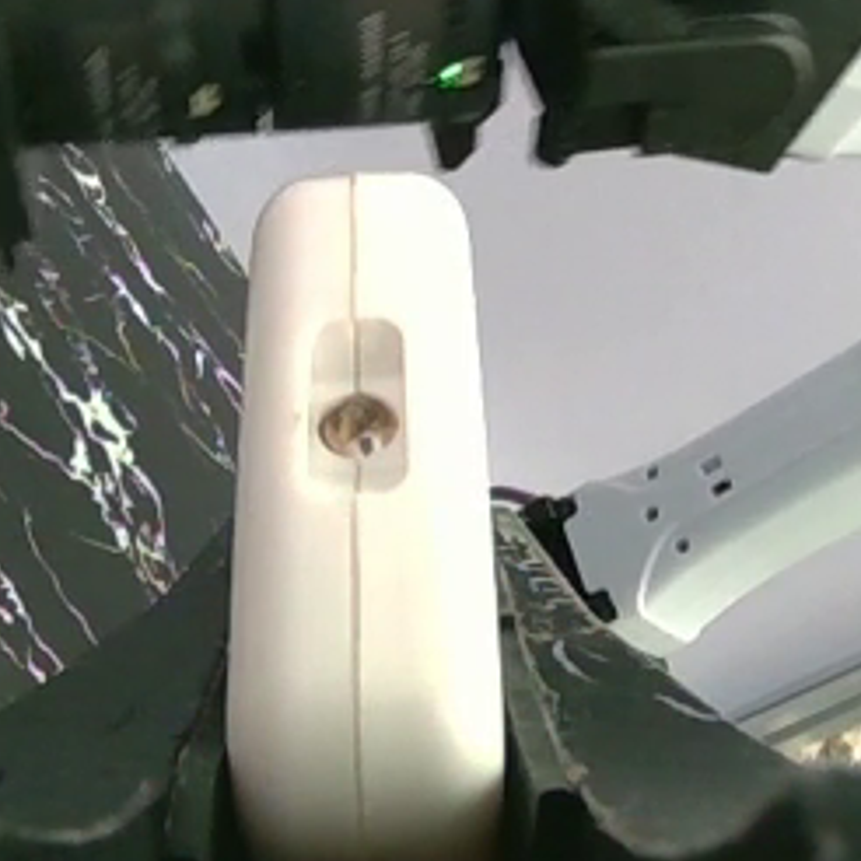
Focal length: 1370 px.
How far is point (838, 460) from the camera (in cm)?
49.3
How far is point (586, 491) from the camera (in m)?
0.552
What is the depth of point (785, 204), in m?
0.821
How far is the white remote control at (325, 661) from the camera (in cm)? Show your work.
Real span ≈ 1.6 cm
Endpoints: (232, 661), (498, 661)
Apparent span = 498 - 232 = 266 px
Depth = focal length · real span / apparent span = 1370 · 1.6 / 266 = 8.2 cm
